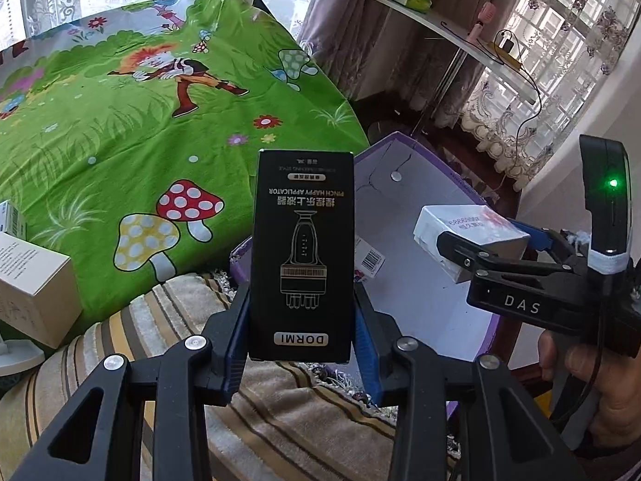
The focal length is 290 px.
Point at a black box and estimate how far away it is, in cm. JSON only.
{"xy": [303, 217], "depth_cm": 10.4}
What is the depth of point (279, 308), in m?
0.098
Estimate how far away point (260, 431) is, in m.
0.102
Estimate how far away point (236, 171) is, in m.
0.284
